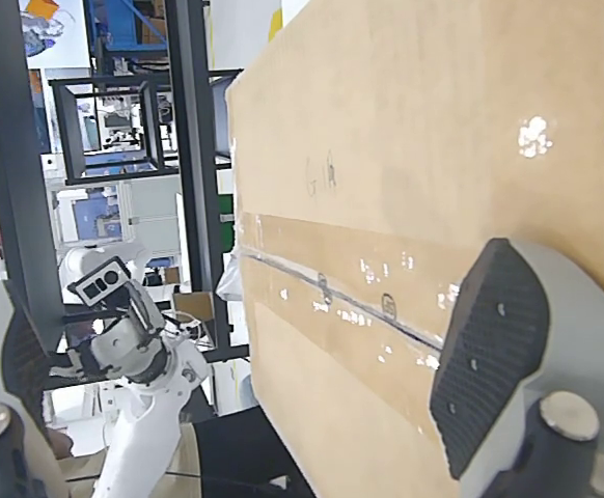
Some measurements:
<question>Give me the depth of the surface at (x=257, y=425). Give it in cm. Leave out the unit.</question>
<answer>102.4</answer>
<question>Please tell me the depth of the surface at (x=474, y=319) as seen from the camera. Give it in cm. Leave out the unit.</question>
<answer>9.4</answer>
<question>The box located at (x=460, y=91) closer than 5.3 cm to the lens? Answer yes or no.</question>
<answer>no</answer>
<question>Measure how much further back the surface at (x=299, y=286) is relative to the surface at (x=447, y=209). Give it in cm. Leave out the unit.</question>
<answer>12.5</answer>
<question>Which object has the greater depth, the surface at (x=491, y=440) or the surface at (x=322, y=197)?</question>
<answer>surface at (x=322, y=197)</answer>
